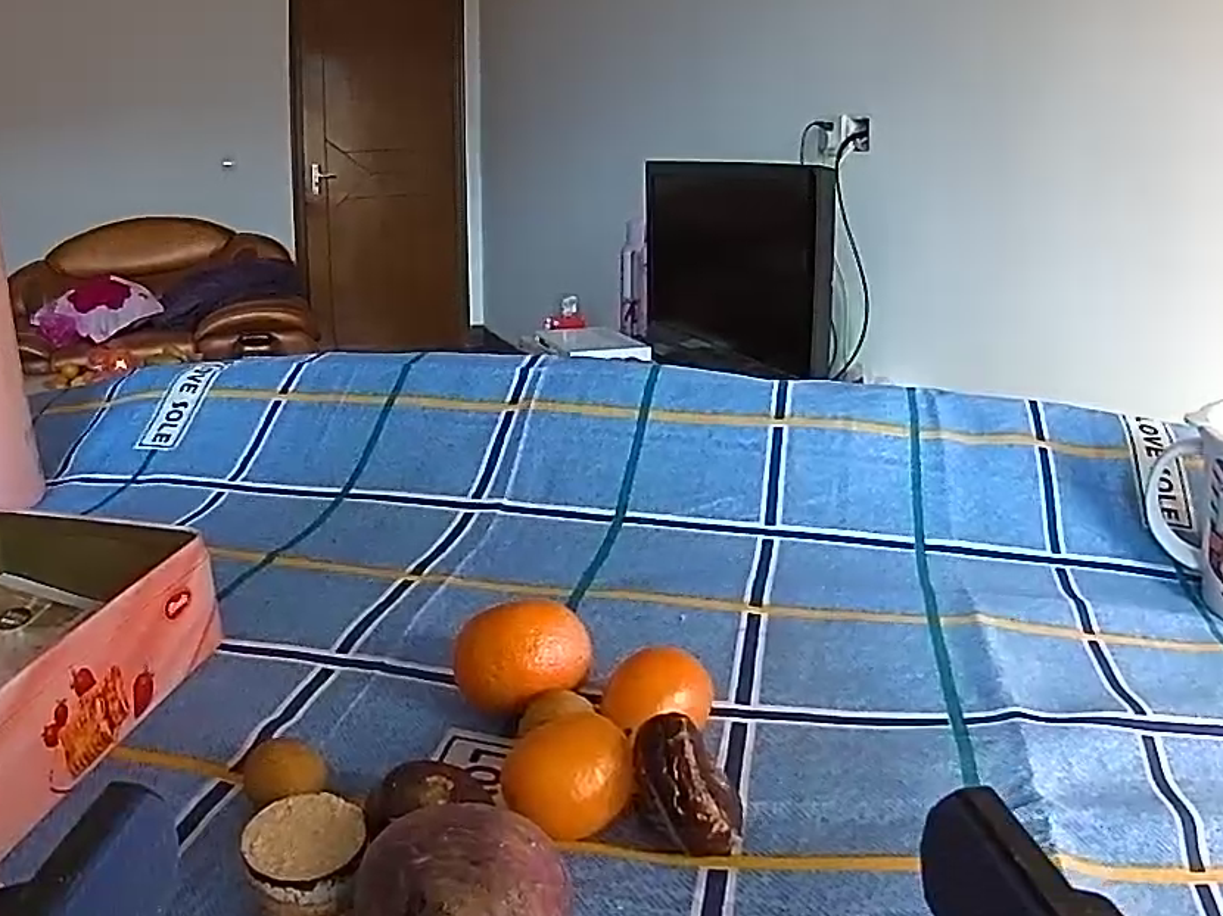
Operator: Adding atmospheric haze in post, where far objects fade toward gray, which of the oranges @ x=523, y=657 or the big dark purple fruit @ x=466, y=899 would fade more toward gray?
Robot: the oranges
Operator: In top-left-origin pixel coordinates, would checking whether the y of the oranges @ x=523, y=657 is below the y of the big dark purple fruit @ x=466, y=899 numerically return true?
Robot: yes
